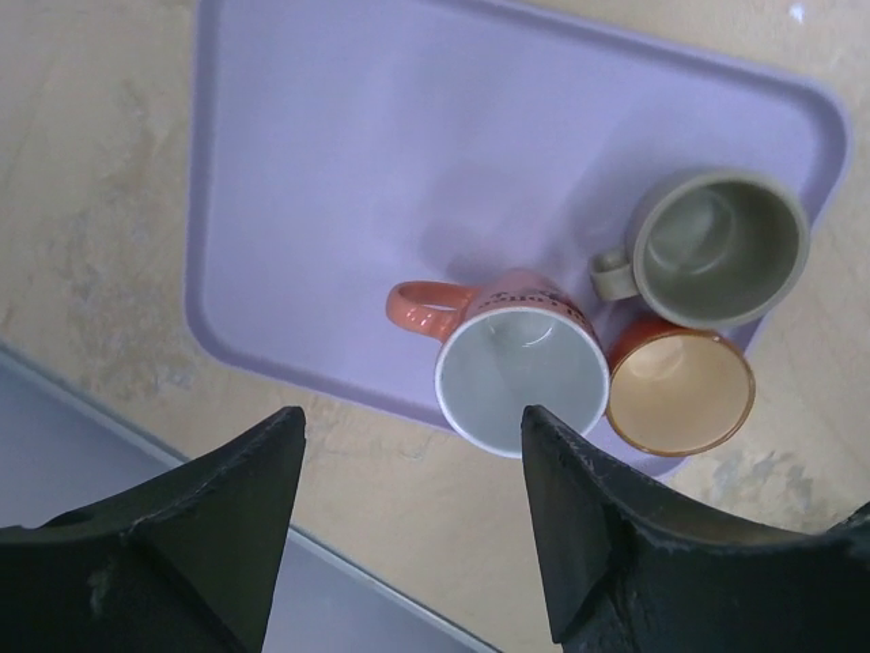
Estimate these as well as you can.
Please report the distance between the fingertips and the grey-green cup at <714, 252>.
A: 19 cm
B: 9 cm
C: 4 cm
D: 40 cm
A: 19 cm
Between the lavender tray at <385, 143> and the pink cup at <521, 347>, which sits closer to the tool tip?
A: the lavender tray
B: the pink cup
B: the pink cup
